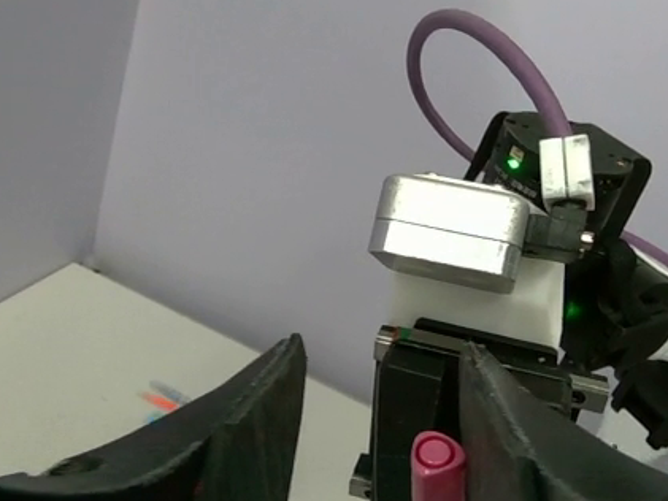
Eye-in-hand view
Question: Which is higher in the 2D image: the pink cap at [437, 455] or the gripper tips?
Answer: the gripper tips

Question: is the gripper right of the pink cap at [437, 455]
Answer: no

